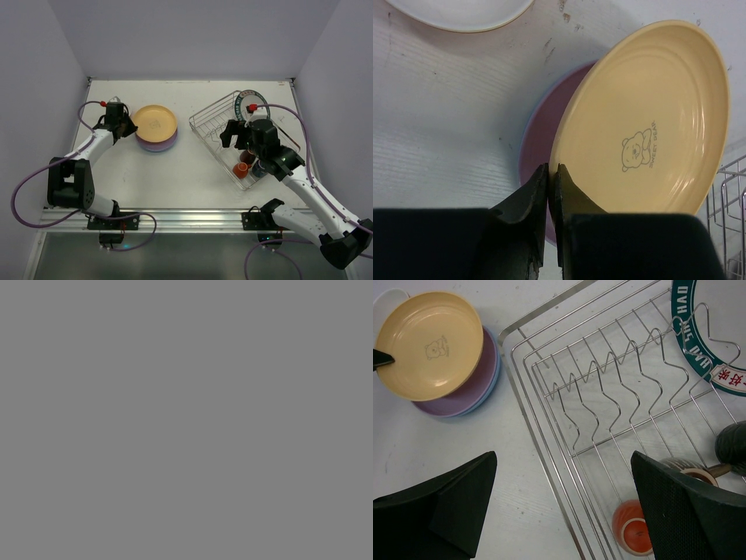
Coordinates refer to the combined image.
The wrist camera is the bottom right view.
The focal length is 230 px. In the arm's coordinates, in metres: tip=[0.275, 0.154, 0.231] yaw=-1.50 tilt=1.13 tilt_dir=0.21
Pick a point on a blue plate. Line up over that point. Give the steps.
Blue plate: at (493, 382)
Going straight down, the gripper lands at: (605, 466)
Offset right in the image: about -0.190 m
Offset up in the image: about 0.151 m
Image right, in the arm's axes = (cos(yaw), sin(yaw)) = (cos(-1.50), sin(-1.50)) = (0.071, -0.997)
Image up, in the arm's axes = (-sin(yaw), cos(yaw)) = (0.997, 0.071)
Move = offset right * image right + offset up * image up = -0.190 * (0.071, -0.997) + 0.151 * (0.997, 0.071) = (0.137, 0.200) m
Target = tip + move = (0.275, 0.154) + (0.137, 0.200) = (0.412, 0.354) m
Distance to move = sqrt(0.137^2 + 0.200^2) = 0.242 m
Lined up before the move (within 0.02 m)? 0.242 >= 0.02, so no
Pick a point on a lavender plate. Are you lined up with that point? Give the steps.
Lavender plate: at (469, 393)
Going straight down, the gripper lands at: (605, 466)
Offset right in the image: about -0.239 m
Offset up in the image: about 0.133 m
Image right, in the arm's axes = (cos(yaw), sin(yaw)) = (cos(-1.50), sin(-1.50)) = (0.071, -0.997)
Image up, in the arm's axes = (-sin(yaw), cos(yaw)) = (0.997, 0.071)
Move = offset right * image right + offset up * image up = -0.239 * (0.071, -0.997) + 0.133 * (0.997, 0.071) = (0.116, 0.248) m
Target = tip + move = (0.275, 0.154) + (0.116, 0.248) = (0.391, 0.402) m
Distance to move = sqrt(0.116^2 + 0.248^2) = 0.274 m
Lined up (within 0.02 m)? 0.274 >= 0.02, so no
